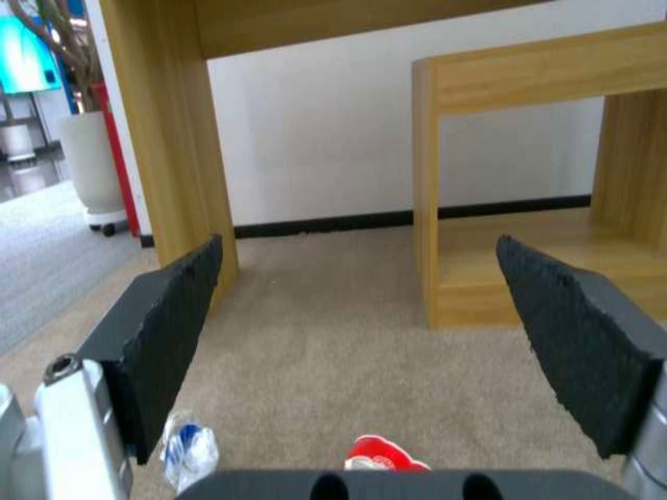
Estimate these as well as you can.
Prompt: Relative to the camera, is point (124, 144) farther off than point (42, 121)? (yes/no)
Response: no

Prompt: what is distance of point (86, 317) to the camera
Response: 42.4 in

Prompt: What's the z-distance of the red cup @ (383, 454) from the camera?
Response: 20.8 in

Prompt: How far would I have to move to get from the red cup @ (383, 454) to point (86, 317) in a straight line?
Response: 40.9 in

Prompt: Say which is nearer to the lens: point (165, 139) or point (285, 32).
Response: point (165, 139)

